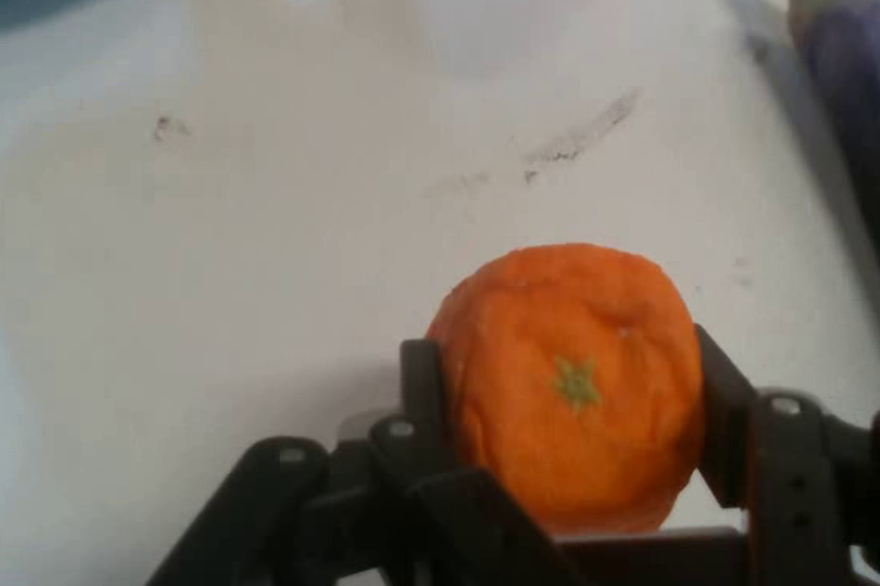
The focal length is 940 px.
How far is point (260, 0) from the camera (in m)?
0.31
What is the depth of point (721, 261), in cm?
30.0
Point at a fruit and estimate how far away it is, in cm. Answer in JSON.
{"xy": [569, 344], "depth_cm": 15.4}
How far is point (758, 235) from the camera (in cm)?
30.3
